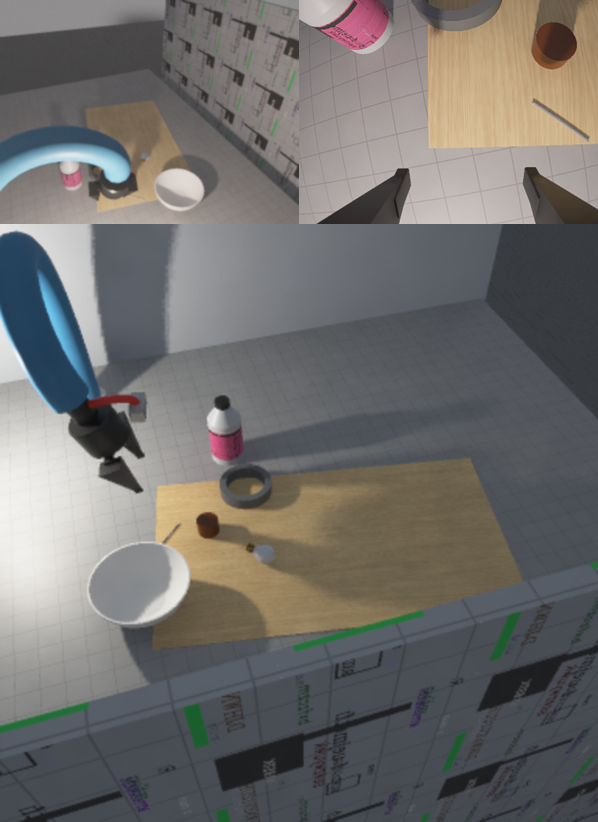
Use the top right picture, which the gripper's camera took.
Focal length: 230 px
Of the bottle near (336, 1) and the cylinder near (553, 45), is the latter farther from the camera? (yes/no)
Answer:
Yes
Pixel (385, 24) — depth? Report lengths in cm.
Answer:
Its depth is about 24.1 centimeters.
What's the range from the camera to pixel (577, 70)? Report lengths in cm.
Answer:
Pixel (577, 70) sits about 21.7 centimeters away.
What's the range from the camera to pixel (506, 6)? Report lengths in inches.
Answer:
The camera is 9.3 inches from pixel (506, 6).
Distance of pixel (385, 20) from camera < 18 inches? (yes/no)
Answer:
Yes
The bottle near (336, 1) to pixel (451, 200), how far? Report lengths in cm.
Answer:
I get 21.4 centimeters.
